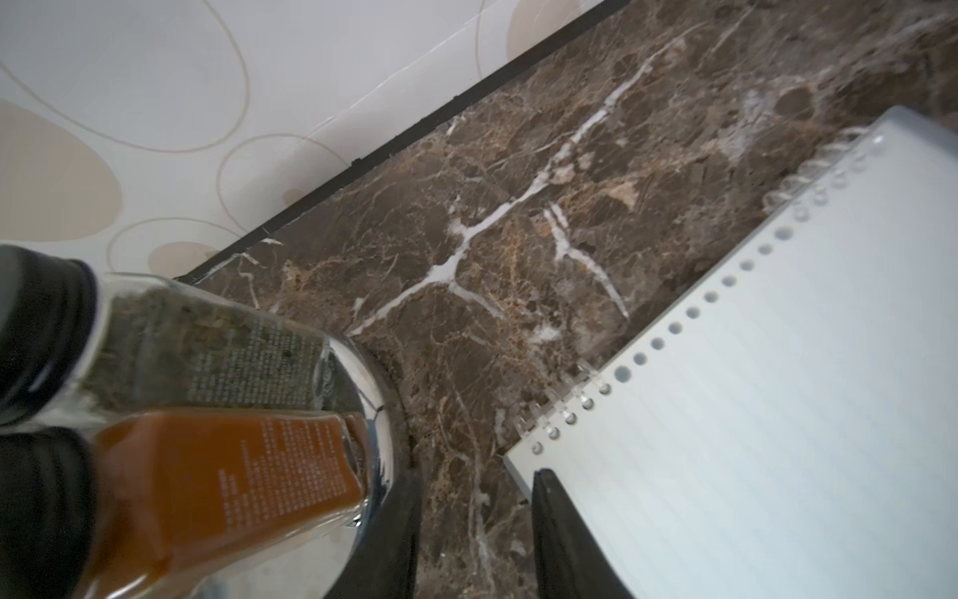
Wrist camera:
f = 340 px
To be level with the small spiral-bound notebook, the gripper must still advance 1.1 in.
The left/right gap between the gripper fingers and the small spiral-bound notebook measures 4.2 in to the right.
